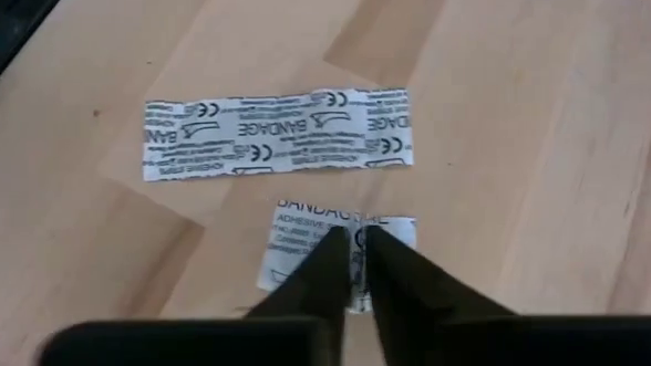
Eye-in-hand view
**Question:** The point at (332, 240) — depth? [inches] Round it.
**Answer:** about 4 in

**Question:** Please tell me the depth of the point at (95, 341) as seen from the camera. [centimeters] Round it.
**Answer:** about 3 cm

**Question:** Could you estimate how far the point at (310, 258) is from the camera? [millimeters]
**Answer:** about 82 mm

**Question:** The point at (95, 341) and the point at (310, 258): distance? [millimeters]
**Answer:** about 51 mm

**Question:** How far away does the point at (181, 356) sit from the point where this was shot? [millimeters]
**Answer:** about 35 mm

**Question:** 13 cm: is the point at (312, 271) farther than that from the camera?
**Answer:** nope

